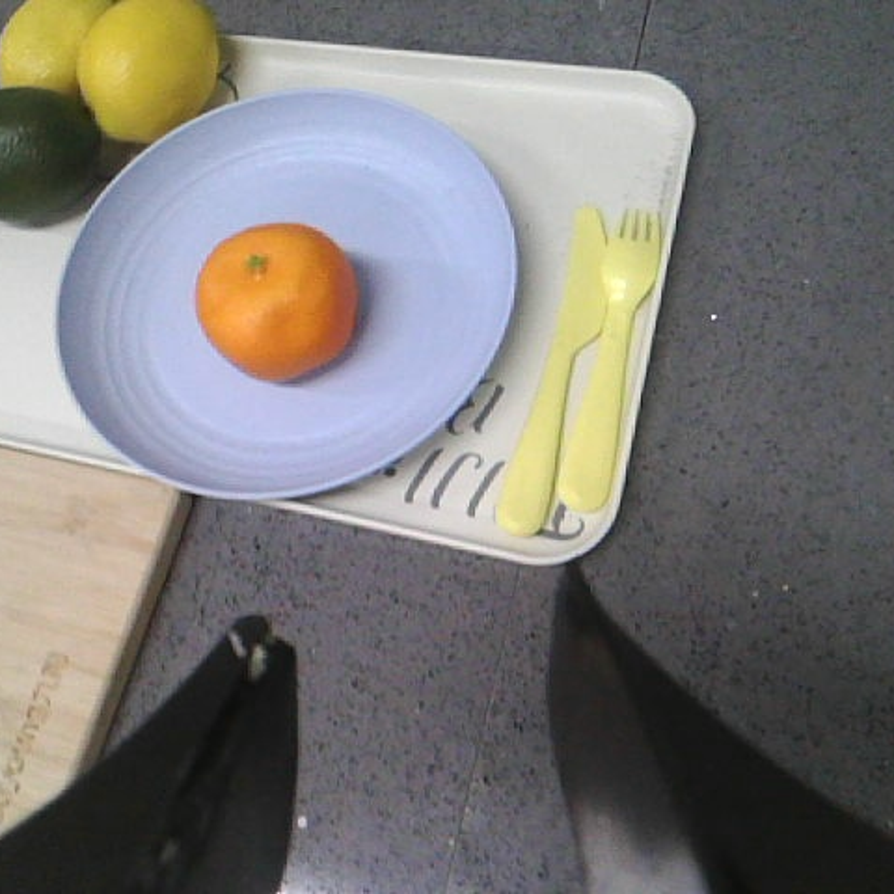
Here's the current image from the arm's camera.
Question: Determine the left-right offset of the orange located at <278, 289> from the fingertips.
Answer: 5.7 centimeters left

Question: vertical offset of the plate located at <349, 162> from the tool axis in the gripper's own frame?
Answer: 3.0 centimeters up

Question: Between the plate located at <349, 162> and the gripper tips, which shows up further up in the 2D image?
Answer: The plate located at <349, 162>

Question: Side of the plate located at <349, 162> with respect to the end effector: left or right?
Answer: Left

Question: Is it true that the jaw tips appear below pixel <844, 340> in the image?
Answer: Yes

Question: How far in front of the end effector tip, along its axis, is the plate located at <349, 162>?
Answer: 41.5 centimeters

